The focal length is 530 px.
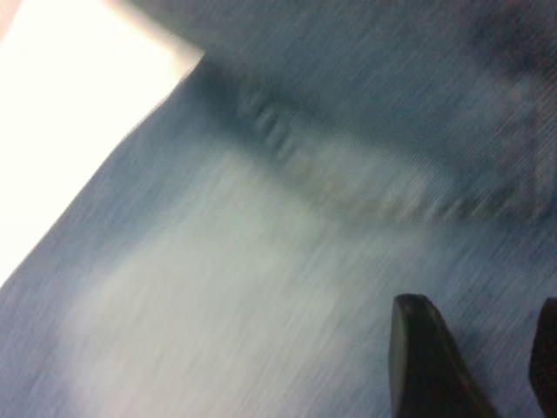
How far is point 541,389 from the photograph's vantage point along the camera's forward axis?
12.6cm

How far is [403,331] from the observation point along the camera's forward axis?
4.27 inches

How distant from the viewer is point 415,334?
4.08 inches

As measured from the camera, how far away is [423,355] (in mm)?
96

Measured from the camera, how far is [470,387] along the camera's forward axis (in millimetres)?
87

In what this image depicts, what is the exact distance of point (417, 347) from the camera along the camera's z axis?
9.9 centimetres

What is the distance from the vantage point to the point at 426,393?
8.5 cm

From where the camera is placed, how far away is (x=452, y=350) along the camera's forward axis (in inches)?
3.89

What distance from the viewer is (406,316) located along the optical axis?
11.2 centimetres
